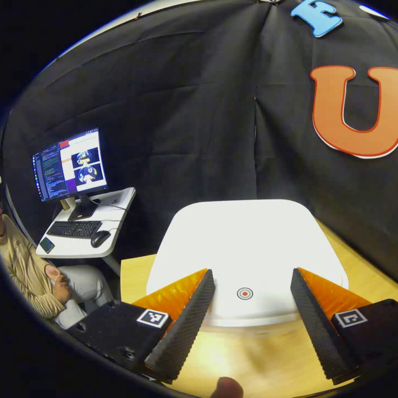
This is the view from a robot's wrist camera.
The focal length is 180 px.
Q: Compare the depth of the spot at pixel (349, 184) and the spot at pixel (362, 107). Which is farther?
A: the spot at pixel (349, 184)
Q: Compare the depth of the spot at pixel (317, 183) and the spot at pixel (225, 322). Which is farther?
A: the spot at pixel (317, 183)
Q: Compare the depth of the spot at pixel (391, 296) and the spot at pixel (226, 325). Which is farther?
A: the spot at pixel (391, 296)
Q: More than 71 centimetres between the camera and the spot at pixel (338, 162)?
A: no
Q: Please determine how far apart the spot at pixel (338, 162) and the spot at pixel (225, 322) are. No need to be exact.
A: about 46 centimetres
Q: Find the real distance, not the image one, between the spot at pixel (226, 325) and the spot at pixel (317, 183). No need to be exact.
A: about 49 centimetres
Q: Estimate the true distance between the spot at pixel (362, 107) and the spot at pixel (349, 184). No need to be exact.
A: about 23 centimetres
